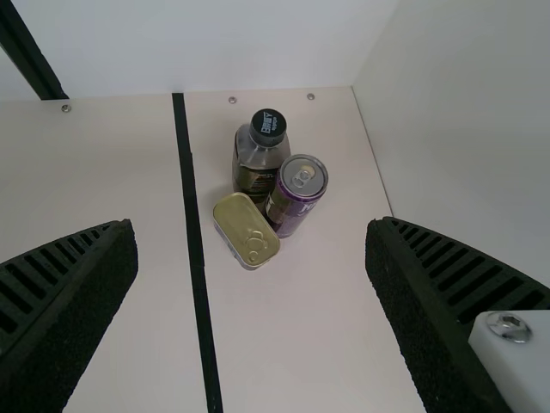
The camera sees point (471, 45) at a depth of 14.5 inches.
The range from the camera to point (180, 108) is 21.6 inches.
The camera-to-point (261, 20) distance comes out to 18.1 inches.
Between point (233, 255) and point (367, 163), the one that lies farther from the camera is point (367, 163).
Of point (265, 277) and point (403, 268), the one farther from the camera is point (265, 277).
